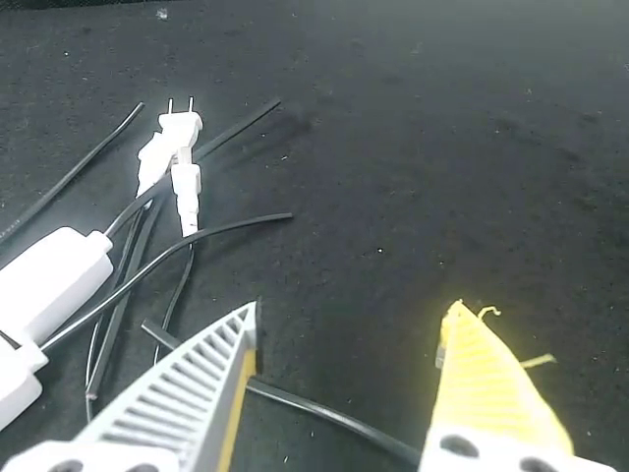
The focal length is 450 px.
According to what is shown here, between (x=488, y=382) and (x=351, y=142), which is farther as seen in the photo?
(x=351, y=142)

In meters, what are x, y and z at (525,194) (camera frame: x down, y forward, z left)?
(-0.021, 0.260, -0.128)

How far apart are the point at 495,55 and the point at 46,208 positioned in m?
0.33

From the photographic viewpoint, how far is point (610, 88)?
0.33 metres

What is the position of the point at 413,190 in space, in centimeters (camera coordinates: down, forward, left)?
(-2.3, 25.7, -6.3)

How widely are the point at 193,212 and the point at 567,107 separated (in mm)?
265

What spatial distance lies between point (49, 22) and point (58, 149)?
0.506 ft

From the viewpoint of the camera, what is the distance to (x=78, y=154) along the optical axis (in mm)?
262

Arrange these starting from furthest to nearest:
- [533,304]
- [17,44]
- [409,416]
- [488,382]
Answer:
[17,44] > [533,304] > [409,416] > [488,382]

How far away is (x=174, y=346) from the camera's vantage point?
7.47 inches

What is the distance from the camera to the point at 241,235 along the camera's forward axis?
0.23 metres

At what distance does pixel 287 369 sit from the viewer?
0.19 m

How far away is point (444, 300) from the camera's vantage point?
0.703 ft

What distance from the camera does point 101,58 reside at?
0.32m

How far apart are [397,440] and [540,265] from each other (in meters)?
0.12

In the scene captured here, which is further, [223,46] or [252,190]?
[223,46]

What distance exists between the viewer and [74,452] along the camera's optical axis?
0.07m
